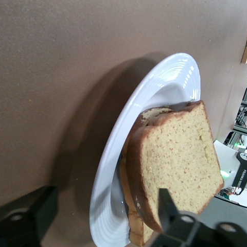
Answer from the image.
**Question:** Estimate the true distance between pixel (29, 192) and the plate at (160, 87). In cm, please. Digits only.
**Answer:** 13.4

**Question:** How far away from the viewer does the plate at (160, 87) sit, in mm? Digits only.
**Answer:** 180

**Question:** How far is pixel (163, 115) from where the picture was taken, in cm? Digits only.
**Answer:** 20.7

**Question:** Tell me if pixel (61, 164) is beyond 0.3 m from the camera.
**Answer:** no

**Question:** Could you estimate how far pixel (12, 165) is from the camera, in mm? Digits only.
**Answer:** 117

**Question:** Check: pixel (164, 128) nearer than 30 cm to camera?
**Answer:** yes

